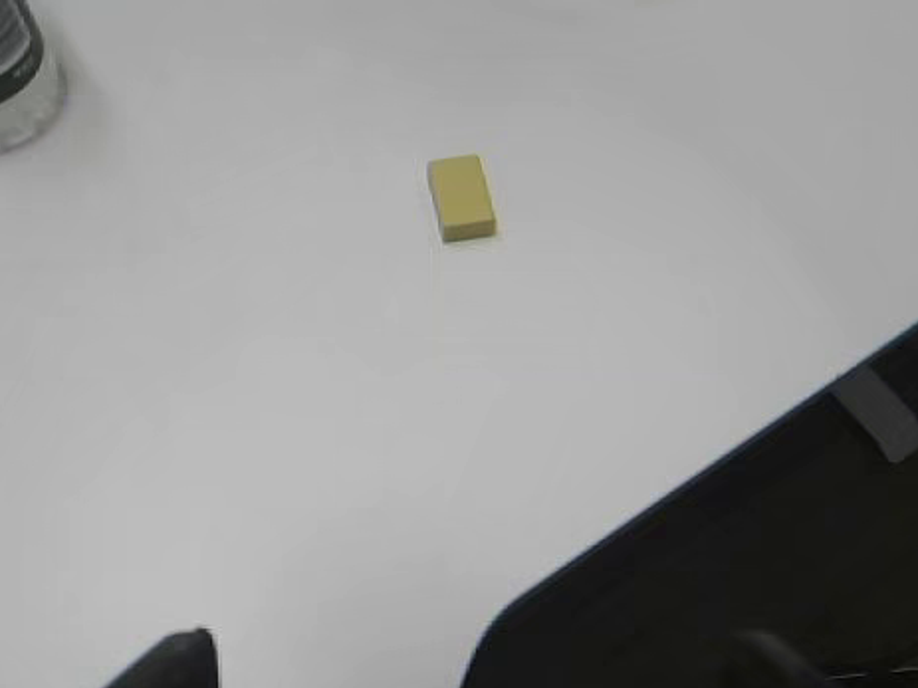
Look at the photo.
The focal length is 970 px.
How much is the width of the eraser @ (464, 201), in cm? 2.3 cm
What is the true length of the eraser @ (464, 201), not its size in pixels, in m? 0.034 m
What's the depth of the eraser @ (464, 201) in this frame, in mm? 376 mm
